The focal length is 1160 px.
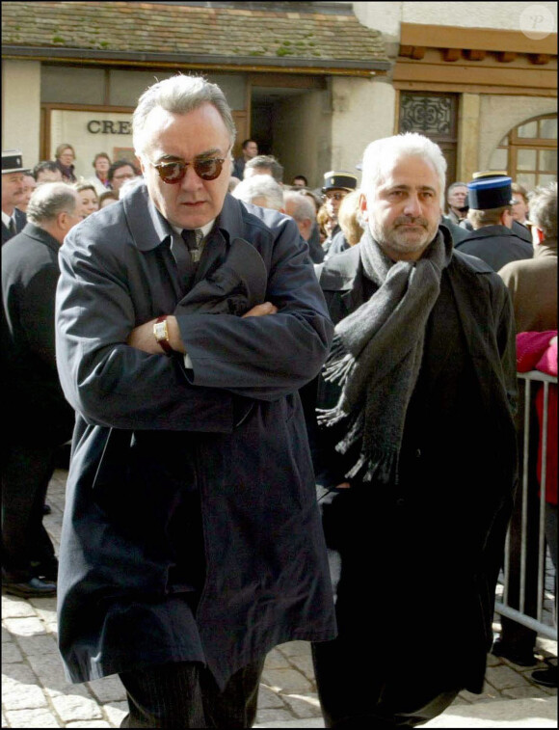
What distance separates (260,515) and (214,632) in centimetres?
33

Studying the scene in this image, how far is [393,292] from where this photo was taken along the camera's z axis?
385cm

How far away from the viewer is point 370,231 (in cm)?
404

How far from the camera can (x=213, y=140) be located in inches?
124

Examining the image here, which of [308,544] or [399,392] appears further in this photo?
[399,392]

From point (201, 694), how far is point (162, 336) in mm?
1010

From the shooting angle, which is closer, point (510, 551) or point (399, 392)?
point (399, 392)

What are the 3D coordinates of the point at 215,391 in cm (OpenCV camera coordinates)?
(-17, 7, 304)

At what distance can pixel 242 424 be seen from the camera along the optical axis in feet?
10.2

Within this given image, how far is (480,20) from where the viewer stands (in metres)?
18.8

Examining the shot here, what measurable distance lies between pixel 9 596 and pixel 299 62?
12.7 m

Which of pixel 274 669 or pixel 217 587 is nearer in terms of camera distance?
pixel 217 587

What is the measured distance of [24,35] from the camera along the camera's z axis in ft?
53.5

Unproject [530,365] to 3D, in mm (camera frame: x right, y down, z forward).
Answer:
(1085, 0, 5016)

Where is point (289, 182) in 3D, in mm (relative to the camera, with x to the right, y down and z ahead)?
(166, -2988, 19031)

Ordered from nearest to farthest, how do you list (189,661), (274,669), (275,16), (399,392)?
(189,661) → (399,392) → (274,669) → (275,16)

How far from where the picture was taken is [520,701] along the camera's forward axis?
467cm

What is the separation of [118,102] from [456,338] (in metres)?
14.2

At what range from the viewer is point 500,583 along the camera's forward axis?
6070mm

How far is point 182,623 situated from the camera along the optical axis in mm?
2986

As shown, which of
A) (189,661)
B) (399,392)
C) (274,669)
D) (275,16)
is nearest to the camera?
(189,661)

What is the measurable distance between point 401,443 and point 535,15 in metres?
17.1

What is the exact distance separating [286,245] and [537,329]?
7.18 ft
